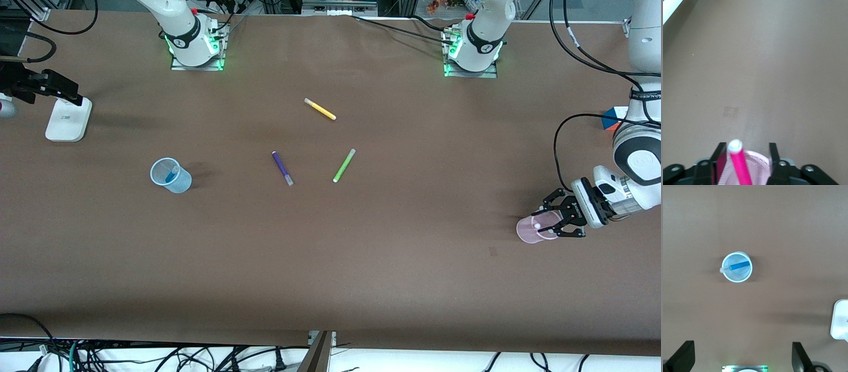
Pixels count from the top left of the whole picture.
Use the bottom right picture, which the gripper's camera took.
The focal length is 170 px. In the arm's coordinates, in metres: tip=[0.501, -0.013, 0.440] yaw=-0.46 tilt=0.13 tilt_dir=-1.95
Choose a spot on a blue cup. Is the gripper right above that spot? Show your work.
Blue cup: at (737, 267)
Where the gripper would land: (749, 276)
Offset right in the picture ≈ -0.040 m
Offset up in the picture ≈ 0.025 m
Picture right, in the arm's axes = (cos(yaw), sin(yaw)) = (cos(-0.46), sin(-0.46)) = (0.896, -0.444)
Picture up, in the arm's axes = (-sin(yaw), cos(yaw)) = (0.444, 0.896)
Move = offset right × picture right + offset up × picture up = -0.040 × (0.896, -0.444) + 0.025 × (0.444, 0.896) = (-0.025, 0.040) m
Target = tip + move = (0.501, -0.013) + (-0.025, 0.040) = (0.476, 0.027) m
Length of the move = √((-0.025)² + 0.040²) = 0.047 m
Lined up (within 0.02 m)? 0.047 ≥ 0.02, so no
